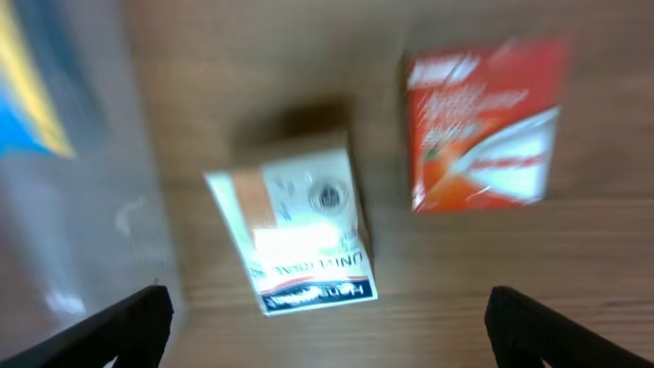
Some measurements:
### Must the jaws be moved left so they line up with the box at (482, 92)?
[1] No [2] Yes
1

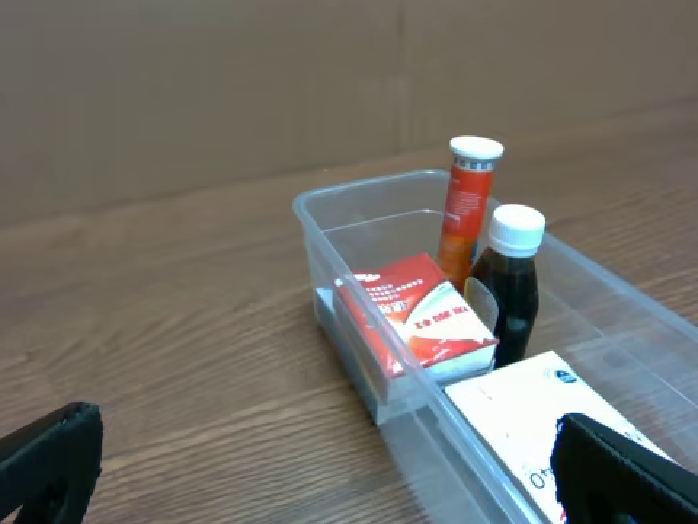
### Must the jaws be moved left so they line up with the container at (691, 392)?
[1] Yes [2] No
2

